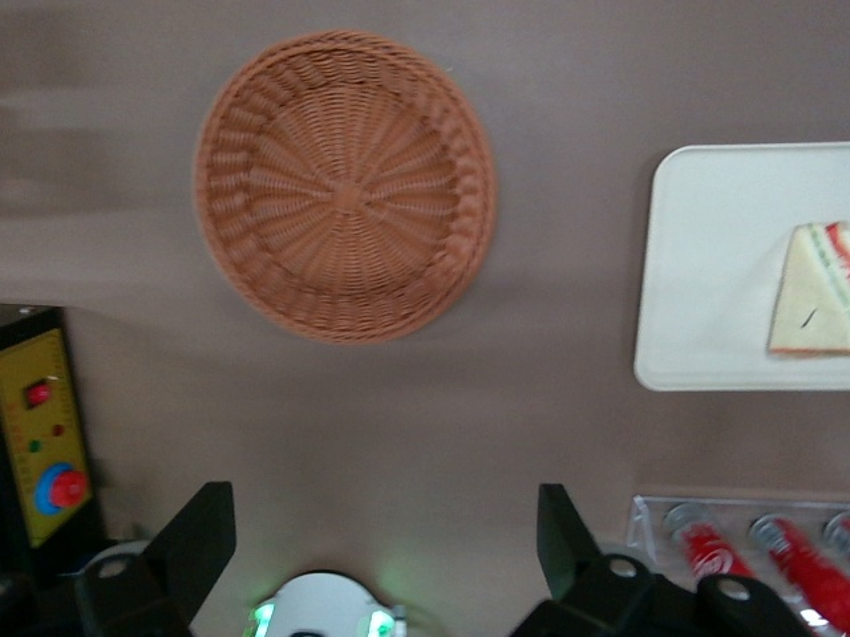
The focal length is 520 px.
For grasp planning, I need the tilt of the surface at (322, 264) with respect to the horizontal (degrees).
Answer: About 1°.
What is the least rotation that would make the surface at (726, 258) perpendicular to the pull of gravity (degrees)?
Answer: About 0°.
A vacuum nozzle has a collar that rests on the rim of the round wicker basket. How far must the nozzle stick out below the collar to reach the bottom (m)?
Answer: About 0.047 m.
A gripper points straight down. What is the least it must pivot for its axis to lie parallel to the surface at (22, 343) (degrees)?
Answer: About 3°.
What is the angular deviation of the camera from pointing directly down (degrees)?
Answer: About 17°.
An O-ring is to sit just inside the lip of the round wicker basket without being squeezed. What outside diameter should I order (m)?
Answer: About 0.275 m.
